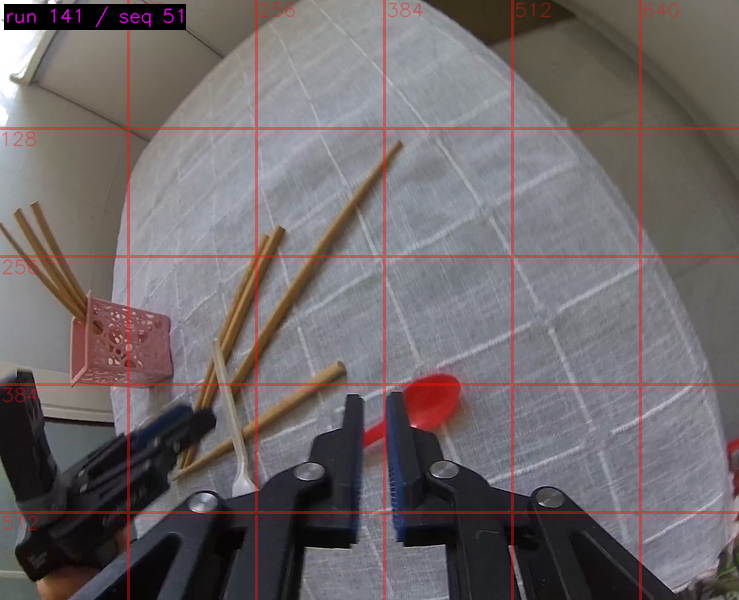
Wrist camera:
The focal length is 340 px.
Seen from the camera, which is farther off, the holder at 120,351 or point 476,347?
The holder at 120,351
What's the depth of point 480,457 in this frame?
Approx. 162 mm
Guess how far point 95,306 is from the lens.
Approx. 245 mm
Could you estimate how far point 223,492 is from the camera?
Approx. 245 mm
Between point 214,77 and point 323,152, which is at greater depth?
Point 214,77
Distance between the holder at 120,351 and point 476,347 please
Approx. 301 mm
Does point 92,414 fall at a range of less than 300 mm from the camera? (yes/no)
No
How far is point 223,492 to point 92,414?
Approx. 388 mm
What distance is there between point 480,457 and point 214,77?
Approx. 614 mm
